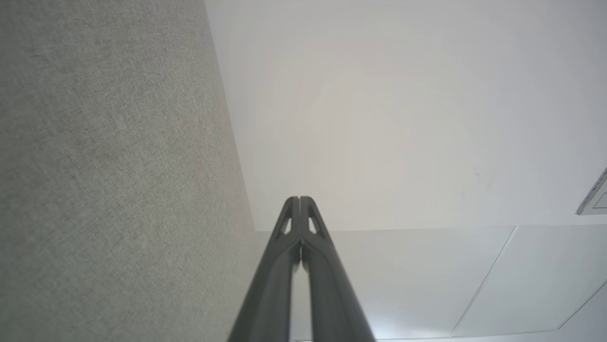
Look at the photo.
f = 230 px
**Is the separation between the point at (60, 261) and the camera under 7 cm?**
Nope

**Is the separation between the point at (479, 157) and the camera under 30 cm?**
Nope

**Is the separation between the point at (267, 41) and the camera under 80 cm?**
Yep

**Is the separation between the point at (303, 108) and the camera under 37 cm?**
Nope

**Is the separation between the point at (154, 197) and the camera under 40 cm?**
Yep

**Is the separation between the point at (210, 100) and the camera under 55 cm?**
Yep

